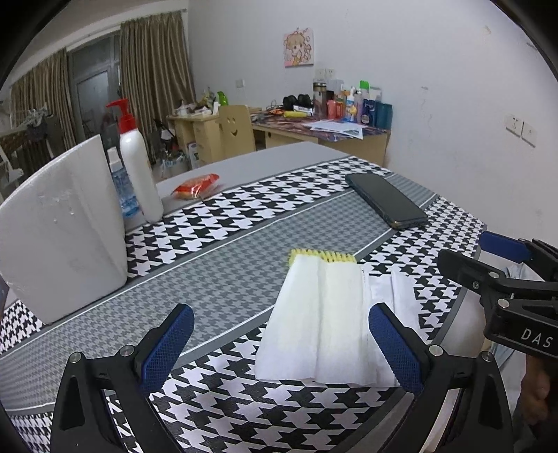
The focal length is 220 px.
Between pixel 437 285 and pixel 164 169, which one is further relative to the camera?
pixel 164 169

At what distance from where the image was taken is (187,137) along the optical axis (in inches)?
83.85

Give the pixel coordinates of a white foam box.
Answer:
(63, 233)

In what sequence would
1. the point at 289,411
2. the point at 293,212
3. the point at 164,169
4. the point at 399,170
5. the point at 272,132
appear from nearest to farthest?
the point at 289,411 < the point at 293,212 < the point at 272,132 < the point at 399,170 < the point at 164,169

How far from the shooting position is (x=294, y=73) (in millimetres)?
1204

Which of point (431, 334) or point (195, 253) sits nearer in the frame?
point (431, 334)

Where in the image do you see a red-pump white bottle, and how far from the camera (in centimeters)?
(140, 167), 23.8 centimeters

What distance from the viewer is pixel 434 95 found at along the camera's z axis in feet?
2.052

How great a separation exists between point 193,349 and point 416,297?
21.4 centimetres

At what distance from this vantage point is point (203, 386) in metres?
0.128

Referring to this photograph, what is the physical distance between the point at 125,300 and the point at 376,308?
0.238 m

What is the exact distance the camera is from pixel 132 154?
0.726 feet

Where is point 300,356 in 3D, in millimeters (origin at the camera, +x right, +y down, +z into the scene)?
(13, 77, 131)

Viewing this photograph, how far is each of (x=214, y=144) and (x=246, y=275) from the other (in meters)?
1.706

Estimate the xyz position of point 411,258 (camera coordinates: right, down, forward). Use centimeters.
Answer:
(15.7, 1.9, 22.3)

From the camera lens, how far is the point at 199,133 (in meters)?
1.632

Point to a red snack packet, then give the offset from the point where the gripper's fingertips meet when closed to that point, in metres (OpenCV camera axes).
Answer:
(197, 185), offset (-0.139, -0.131, 0.202)

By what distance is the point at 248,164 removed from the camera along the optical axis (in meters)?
0.450

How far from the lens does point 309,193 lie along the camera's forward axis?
340 millimetres

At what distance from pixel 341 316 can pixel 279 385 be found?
72 mm
